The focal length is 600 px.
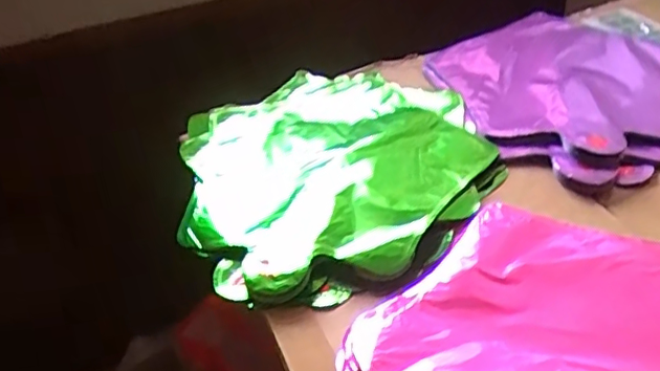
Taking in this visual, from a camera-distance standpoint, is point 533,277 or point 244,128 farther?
point 244,128

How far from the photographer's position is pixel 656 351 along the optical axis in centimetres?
32.6

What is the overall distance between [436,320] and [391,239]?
0.235ft

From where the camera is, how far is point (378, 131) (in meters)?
0.53

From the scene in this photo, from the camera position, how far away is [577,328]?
344mm

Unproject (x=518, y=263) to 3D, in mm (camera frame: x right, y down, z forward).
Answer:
(121, 50, 386)

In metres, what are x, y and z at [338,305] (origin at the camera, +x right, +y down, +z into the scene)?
(0.006, 0.077, 0.384)

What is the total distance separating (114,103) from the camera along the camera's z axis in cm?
42.8

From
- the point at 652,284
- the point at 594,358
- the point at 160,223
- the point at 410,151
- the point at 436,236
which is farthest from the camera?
the point at 160,223

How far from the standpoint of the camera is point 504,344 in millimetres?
339

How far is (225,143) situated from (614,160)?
0.32 m

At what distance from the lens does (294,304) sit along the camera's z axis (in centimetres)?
39.2

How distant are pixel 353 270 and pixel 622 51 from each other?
0.40m

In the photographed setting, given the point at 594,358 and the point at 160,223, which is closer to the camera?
the point at 594,358

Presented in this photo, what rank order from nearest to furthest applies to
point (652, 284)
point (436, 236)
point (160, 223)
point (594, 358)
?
point (594, 358)
point (652, 284)
point (436, 236)
point (160, 223)

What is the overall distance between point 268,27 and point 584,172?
10.51 inches

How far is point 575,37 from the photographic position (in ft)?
2.10

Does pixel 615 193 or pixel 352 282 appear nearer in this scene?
pixel 352 282

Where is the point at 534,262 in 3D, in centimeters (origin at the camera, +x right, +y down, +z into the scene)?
(13.1, 4.9, 38.6)

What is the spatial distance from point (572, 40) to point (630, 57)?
0.200ft

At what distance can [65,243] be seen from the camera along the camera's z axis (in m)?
0.69

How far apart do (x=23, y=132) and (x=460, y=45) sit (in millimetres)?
453

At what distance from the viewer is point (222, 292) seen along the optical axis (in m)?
0.39
